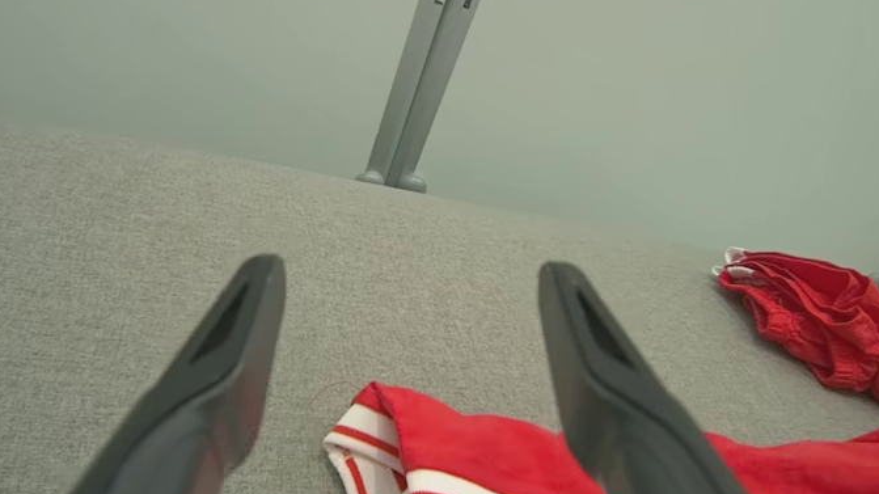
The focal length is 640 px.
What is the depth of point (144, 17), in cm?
68.7
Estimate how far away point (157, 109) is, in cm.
74.6
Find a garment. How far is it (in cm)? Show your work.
Position in the image: (825, 315)
Endpoints: (812, 367), (877, 285)
Span in pixels = √((877 - 812)² + (367 - 285)²) = 105 px
Actual span ≈ 7.1 cm
Depth = focal length · actual span / span in pixels = 640 · 7.1 / 105 = 43.3 cm
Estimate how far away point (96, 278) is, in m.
0.31
